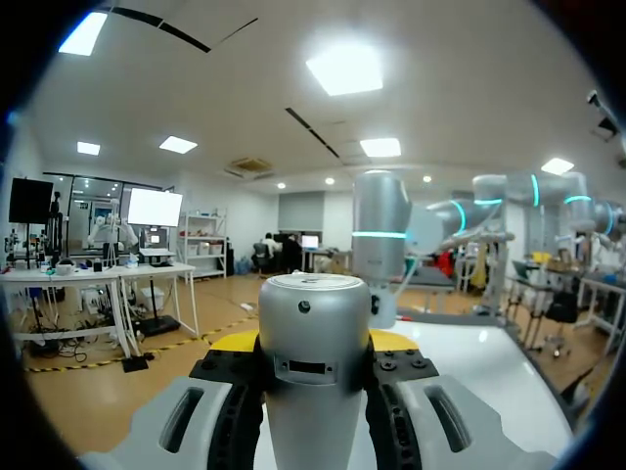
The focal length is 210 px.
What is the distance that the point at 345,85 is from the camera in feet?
5.25

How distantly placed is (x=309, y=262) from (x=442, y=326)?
4.93 m

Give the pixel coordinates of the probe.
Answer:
(313, 308)

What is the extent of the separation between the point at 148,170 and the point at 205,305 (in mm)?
3796

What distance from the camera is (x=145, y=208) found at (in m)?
1.50

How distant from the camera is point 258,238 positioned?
564.8 cm

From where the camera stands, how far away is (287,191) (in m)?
5.70

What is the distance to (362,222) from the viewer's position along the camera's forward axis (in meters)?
0.35

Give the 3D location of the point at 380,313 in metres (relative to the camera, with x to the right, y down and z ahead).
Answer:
(0.111, 0.126, 0.337)

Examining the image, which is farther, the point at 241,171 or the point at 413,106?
the point at 241,171

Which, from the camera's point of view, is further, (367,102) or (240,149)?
(240,149)

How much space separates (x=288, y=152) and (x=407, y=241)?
11.840 feet

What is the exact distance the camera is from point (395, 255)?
1.109 ft

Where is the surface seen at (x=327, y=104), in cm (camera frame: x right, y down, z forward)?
(11.2, -163.7, 207.6)

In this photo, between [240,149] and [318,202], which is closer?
[240,149]

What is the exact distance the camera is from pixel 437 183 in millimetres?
4150

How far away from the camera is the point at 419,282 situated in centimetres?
154.4

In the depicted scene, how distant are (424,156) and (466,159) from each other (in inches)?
32.90
